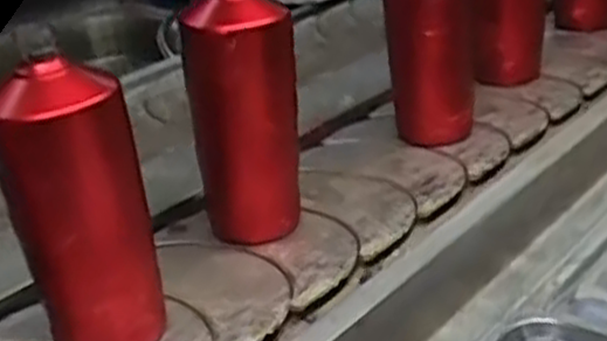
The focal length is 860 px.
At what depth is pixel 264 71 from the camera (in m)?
0.644

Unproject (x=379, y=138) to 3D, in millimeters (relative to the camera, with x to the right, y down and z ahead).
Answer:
(74, -31, 840)

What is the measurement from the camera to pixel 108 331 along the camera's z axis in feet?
1.785

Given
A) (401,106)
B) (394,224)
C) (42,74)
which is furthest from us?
(401,106)

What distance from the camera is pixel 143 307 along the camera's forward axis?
558 millimetres

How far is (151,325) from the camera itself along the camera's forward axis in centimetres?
56.9

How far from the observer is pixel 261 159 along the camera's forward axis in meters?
0.666

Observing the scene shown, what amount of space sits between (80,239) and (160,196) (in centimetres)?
22.2

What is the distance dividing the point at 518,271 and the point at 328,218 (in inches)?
6.58

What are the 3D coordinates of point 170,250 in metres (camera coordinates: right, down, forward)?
(-0.107, 0.064, 0.693)

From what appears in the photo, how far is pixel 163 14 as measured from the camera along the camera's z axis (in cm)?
143.1

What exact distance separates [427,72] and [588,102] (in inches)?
8.44

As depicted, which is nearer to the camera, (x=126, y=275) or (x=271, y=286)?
(x=126, y=275)

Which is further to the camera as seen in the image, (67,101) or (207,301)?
(207,301)

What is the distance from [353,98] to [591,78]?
0.271 metres

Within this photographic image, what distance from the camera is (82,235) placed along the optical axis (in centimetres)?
52.7

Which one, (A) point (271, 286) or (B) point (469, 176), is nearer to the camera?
(A) point (271, 286)

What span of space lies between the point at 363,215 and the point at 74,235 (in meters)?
0.264

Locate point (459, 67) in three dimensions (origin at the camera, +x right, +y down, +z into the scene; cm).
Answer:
(15.3, -10.2, 84.3)

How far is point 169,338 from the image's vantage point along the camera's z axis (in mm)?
586

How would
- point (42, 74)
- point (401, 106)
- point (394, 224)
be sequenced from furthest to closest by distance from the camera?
point (401, 106), point (394, 224), point (42, 74)

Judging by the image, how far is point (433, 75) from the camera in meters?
0.797

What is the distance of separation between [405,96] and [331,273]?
10.32 inches
